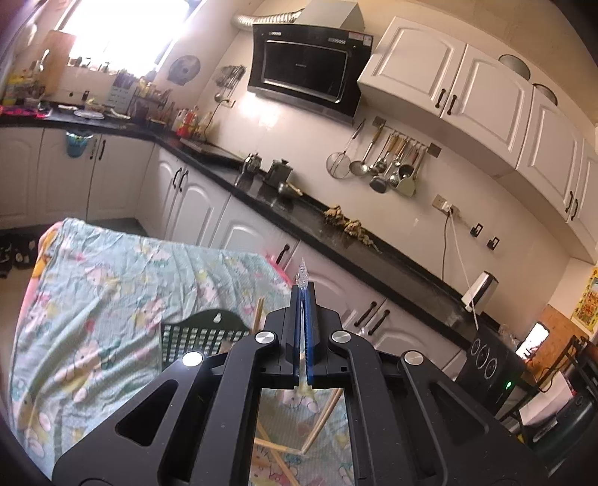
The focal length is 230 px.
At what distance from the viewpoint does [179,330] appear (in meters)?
0.293

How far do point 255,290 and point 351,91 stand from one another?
1161mm

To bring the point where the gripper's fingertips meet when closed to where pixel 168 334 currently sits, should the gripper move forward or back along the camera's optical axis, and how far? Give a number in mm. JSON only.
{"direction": "forward", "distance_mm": 154}

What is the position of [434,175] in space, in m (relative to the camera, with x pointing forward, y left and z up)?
(1.115, -0.772, 0.360)

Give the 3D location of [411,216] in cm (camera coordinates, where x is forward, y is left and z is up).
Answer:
(119.6, -64.1, 12.4)

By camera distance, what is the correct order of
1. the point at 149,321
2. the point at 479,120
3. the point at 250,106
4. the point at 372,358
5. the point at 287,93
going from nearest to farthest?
1. the point at 372,358
2. the point at 149,321
3. the point at 479,120
4. the point at 287,93
5. the point at 250,106

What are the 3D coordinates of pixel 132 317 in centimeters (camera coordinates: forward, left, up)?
(35.5, 33.3, -15.8)

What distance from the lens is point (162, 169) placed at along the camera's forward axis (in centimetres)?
121.5

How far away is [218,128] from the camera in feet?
5.564

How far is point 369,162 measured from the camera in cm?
126.0

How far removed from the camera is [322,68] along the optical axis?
1096 mm

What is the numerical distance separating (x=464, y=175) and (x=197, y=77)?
2.243 m

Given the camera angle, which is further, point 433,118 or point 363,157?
point 363,157

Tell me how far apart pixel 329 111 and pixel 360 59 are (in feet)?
1.295

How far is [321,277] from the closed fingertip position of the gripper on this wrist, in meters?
0.738

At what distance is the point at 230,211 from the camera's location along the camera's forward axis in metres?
1.006

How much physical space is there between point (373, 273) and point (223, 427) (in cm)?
79.4

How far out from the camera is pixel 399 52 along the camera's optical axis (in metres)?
0.819

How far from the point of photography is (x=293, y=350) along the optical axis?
76 millimetres

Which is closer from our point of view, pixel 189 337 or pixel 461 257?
pixel 189 337

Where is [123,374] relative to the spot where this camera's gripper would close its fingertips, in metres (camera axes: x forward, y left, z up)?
(0.114, 0.286, -0.187)

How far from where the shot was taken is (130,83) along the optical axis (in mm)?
1122

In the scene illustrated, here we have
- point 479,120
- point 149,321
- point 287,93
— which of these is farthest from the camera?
point 287,93

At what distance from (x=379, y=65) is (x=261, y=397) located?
1374 mm

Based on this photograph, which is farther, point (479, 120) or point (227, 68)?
point (227, 68)

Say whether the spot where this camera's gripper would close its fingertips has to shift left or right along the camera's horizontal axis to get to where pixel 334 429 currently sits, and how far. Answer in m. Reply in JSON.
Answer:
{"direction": "right", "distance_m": 0.073}

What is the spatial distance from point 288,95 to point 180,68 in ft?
3.539
